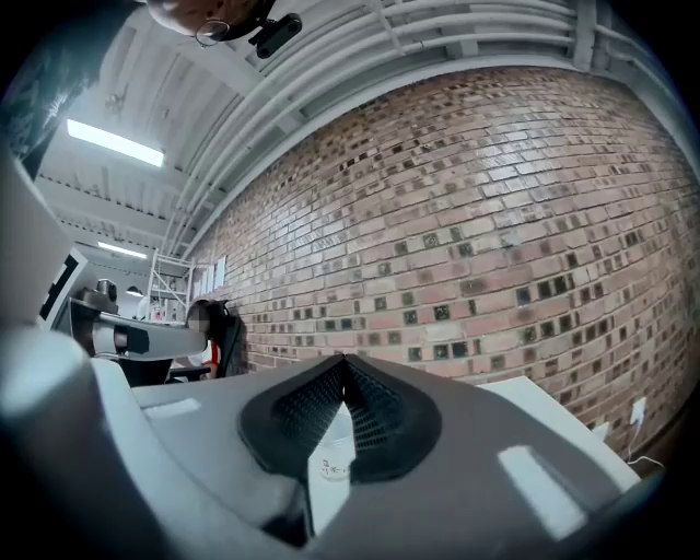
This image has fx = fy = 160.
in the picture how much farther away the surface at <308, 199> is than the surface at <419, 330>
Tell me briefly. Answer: Around 14.0 inches, I think.
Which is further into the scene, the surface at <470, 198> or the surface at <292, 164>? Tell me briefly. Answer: Probably the surface at <292, 164>.
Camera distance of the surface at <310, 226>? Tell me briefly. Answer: 30.4 inches from the camera.
